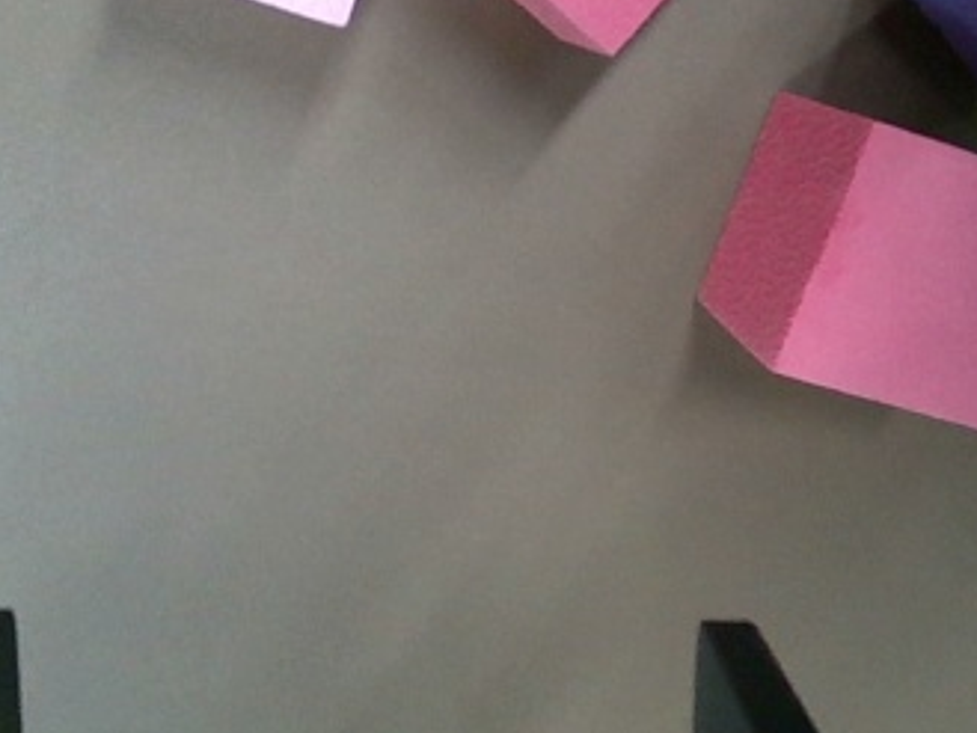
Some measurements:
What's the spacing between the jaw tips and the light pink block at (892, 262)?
15.8 centimeters.

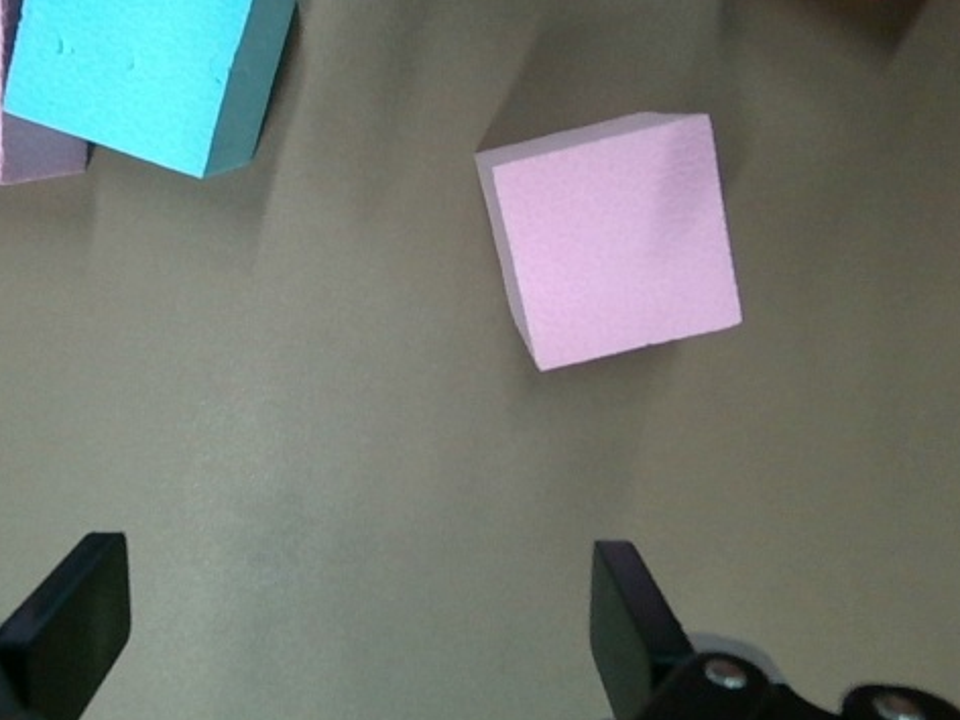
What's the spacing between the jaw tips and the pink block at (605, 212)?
11.5 centimeters.

